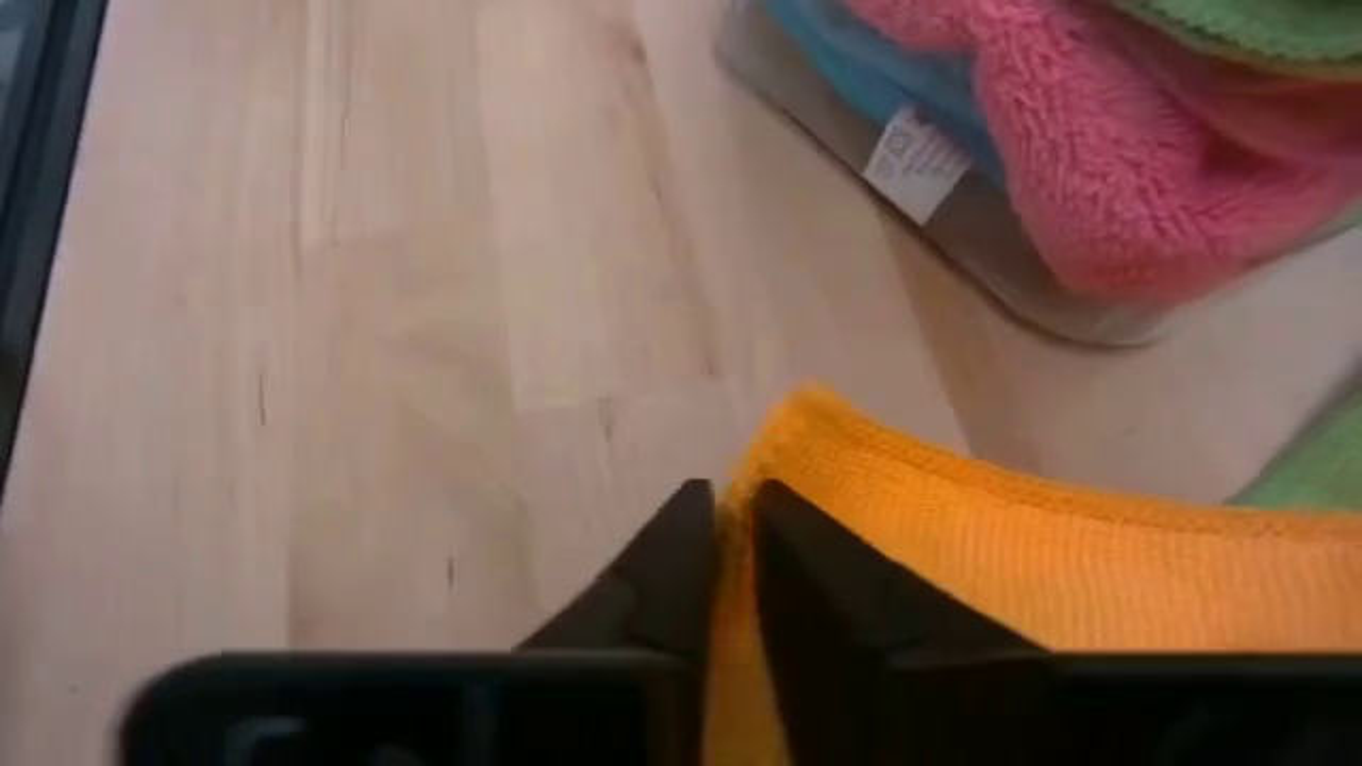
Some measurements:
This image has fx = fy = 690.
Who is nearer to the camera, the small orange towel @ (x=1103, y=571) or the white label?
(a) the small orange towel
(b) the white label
a
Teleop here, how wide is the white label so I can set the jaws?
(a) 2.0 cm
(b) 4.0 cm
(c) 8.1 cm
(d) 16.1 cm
a
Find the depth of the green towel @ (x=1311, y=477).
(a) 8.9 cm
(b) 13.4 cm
b
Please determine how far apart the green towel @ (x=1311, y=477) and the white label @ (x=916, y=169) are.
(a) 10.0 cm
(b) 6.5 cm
a
